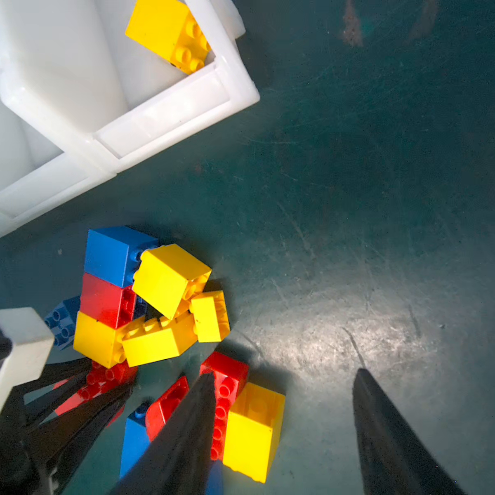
- length of the square yellow plastic brick at (x=154, y=342): 5.4 cm
- the yellow lego at (x=258, y=408) depth value: 19.5 cm
- the square yellow plastic brick at (x=154, y=342) to the small blue brick at (x=115, y=244) straight line: 7.3 cm
